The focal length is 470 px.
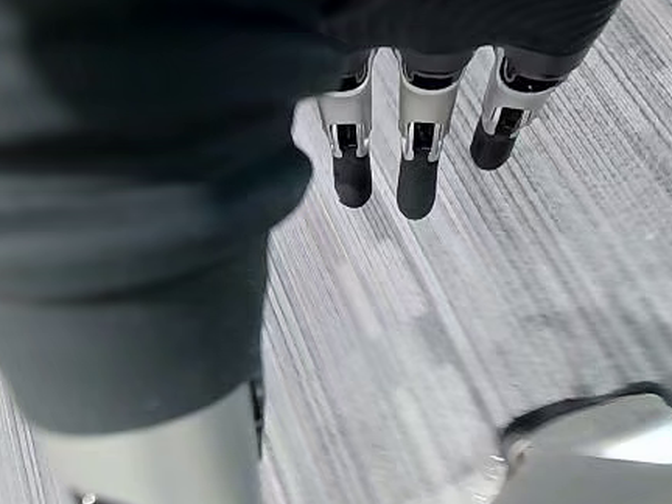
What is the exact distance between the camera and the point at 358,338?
55.6cm

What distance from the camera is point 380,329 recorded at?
547 mm

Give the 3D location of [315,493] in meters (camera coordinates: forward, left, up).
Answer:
(0.560, 0.022, -0.276)

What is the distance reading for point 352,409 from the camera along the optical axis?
1.810 feet

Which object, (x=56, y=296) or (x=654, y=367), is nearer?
(x=56, y=296)

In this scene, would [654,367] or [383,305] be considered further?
[383,305]

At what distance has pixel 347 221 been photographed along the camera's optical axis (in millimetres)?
575

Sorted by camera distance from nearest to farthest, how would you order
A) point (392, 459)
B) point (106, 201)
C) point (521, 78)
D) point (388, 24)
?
point (106, 201)
point (388, 24)
point (521, 78)
point (392, 459)

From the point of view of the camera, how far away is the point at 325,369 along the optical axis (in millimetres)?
569

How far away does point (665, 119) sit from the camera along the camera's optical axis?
45.0cm

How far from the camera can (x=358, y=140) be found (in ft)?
0.49

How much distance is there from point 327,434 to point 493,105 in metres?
0.49

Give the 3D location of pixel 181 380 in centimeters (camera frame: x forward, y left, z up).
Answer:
(5.5, 1.7, -1.4)

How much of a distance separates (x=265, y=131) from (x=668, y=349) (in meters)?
0.51

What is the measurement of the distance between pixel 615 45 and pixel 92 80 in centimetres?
58.8

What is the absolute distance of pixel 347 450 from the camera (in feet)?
1.80

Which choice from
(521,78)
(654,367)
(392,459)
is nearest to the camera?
(521,78)

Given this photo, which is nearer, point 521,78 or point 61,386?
point 61,386

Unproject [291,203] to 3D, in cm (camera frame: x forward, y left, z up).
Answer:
(6.3, 0.6, 0.7)

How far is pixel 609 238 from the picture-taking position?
459 millimetres

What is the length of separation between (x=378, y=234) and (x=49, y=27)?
1.732ft

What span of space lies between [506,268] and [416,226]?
0.11 m

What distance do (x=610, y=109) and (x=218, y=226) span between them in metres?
0.54
